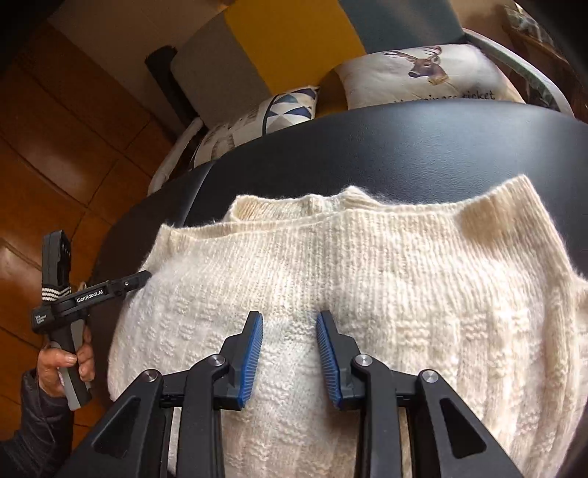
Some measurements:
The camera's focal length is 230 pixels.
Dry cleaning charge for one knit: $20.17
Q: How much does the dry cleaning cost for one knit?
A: $20.17
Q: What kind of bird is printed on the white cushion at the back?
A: It isn't a bird; the cushion shows a deer's head with antlers.
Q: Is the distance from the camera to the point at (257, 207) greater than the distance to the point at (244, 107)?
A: No
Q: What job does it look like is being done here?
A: Handling or folding a knitted garment
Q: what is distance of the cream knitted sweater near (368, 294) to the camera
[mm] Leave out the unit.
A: 112
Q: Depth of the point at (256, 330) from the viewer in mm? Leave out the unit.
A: 106
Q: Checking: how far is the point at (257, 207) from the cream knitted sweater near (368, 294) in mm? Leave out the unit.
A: 133
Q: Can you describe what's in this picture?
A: A cream knitted garment lies on a dark surface in front of a black gripper with blue-tipped fingers, while a hand holds another black device at the left and a chair with cushions stands behind.
